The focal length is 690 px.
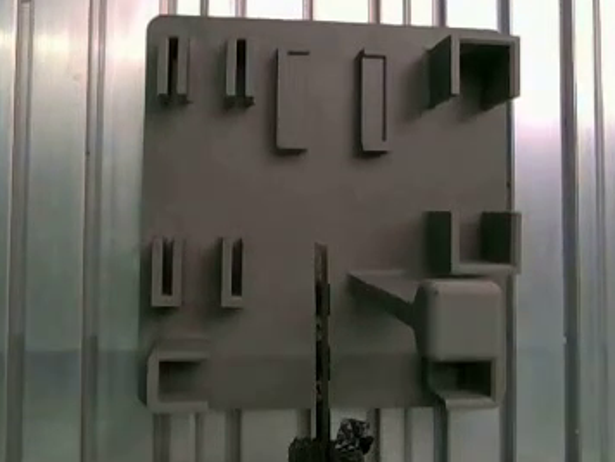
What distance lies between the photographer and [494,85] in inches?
14.96

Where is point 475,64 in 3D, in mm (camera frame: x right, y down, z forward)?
(97, -95, 390)

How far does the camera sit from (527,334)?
0.407 meters

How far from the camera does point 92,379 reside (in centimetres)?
37.6

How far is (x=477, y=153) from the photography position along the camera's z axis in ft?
1.301

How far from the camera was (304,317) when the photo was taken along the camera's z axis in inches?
15.19

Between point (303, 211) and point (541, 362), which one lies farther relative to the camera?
point (541, 362)

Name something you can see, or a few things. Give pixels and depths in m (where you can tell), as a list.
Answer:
- tray [251,175]: 0.378 m
- ram [322,338]

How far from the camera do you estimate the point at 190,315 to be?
0.377 meters

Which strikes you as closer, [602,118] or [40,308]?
[40,308]

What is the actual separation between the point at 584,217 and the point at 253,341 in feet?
0.683

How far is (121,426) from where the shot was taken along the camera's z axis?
14.91 inches

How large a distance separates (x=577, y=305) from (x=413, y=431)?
122 mm

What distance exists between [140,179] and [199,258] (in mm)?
55

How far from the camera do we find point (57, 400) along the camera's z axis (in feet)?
1.226

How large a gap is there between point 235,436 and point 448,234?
16.2cm

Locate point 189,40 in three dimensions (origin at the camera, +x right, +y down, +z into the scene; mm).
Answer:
(-64, -102, 359)
